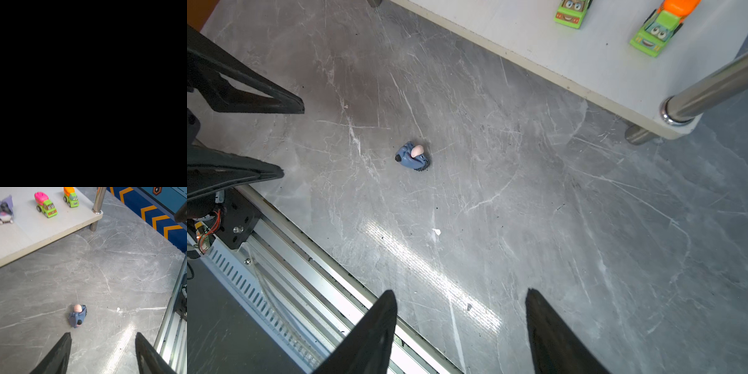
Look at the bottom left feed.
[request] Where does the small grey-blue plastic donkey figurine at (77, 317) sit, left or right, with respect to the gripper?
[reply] left
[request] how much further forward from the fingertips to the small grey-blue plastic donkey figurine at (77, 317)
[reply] 3.9 inches
